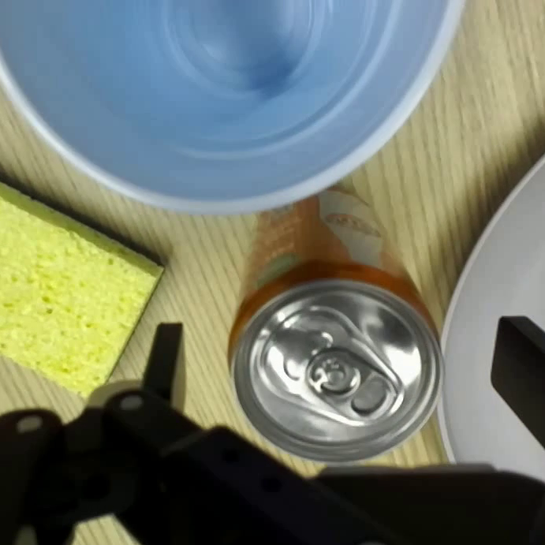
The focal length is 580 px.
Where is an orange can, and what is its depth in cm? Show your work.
Position in the image: (337, 363)
Endpoints: (231, 365), (419, 296)
Span in pixels = √((419 − 231)² + (365 − 296)²) = 200 px
Physical span ≈ 5.1 cm
Distance from the camera = focal length × physical span ÷ span in pixels = 580 × 5.1 ÷ 200 = 14.8 cm
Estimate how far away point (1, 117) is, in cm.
24.1
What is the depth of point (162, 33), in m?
0.21
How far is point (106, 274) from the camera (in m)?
0.24
